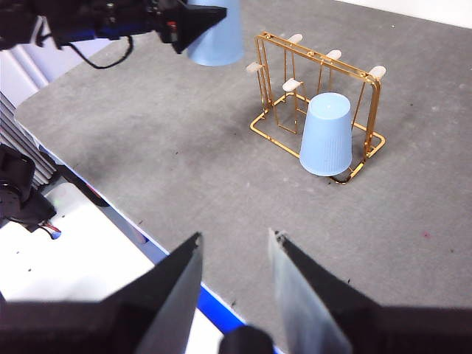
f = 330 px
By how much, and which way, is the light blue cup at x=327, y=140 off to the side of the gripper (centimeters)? About 11.8 cm to the right.
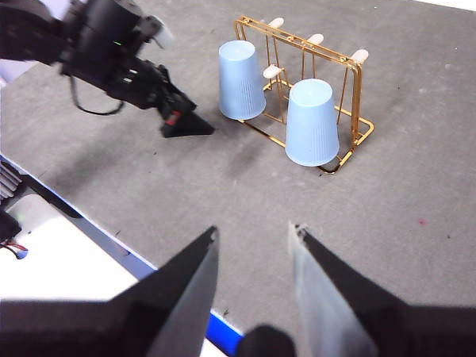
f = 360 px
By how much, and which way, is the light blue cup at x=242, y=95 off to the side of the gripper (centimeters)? About 2.7 cm to the left.
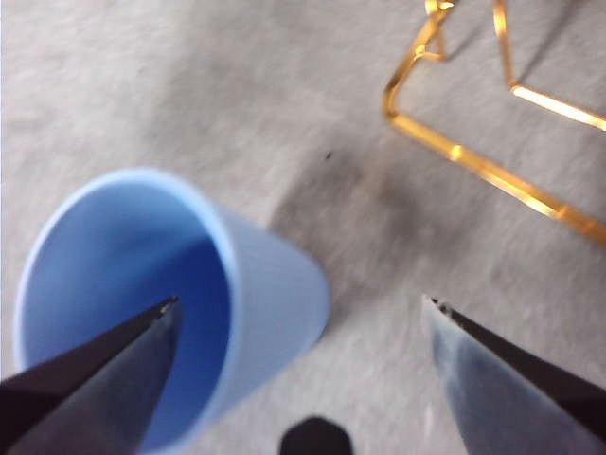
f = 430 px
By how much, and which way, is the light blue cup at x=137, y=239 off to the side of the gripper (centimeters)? About 6.6 cm to the left.
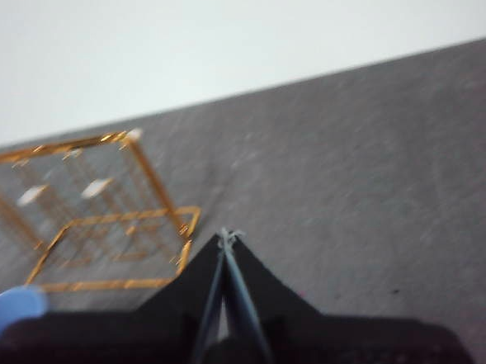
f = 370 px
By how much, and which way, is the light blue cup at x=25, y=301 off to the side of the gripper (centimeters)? About 20.1 cm to the left.
